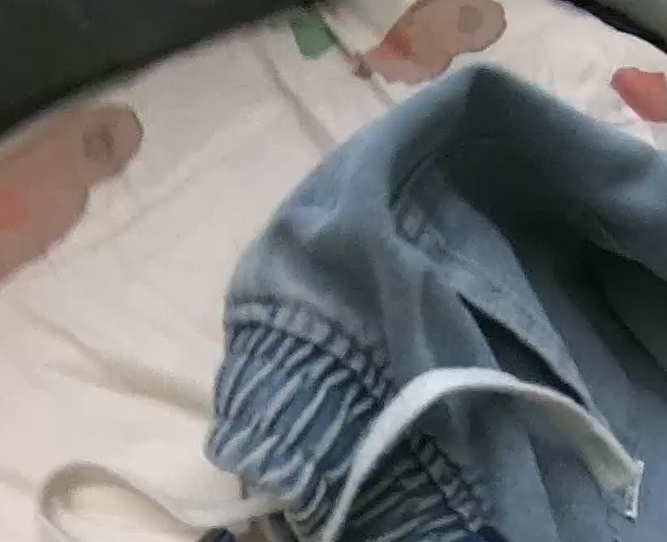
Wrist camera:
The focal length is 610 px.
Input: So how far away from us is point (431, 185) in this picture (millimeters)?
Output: 181 mm
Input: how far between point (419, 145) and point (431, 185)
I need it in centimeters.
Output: 1.5 cm
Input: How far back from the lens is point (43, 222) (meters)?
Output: 0.304 m
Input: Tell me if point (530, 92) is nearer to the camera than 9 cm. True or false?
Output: false
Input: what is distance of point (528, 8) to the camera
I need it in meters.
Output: 0.485 m
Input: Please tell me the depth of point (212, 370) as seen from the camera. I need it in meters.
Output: 0.254 m
